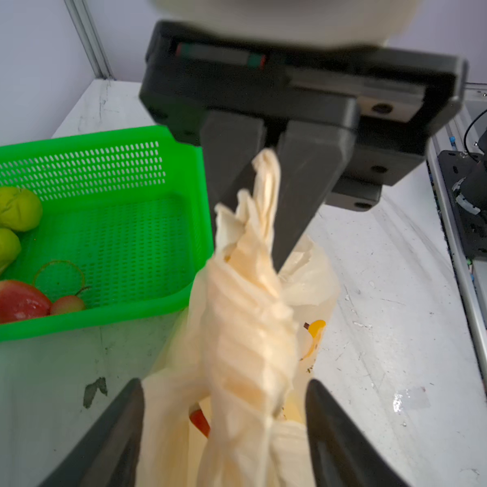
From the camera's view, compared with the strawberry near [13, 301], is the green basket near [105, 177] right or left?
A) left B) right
B
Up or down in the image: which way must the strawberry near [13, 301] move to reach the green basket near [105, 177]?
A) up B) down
A
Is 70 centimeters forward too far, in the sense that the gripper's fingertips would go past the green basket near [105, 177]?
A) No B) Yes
B
